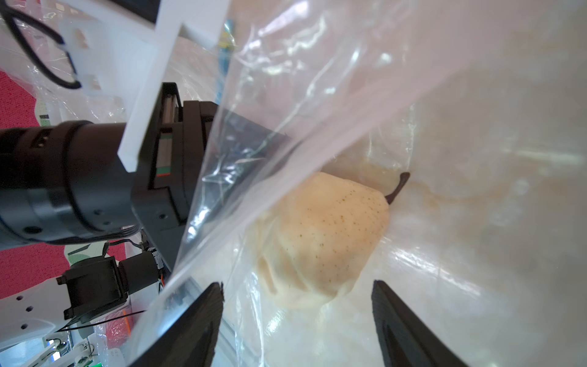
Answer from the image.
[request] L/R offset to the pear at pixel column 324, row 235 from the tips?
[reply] right 1.4 centimetres
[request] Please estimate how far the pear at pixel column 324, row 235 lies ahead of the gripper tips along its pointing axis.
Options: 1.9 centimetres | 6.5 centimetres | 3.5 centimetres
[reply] 1.9 centimetres
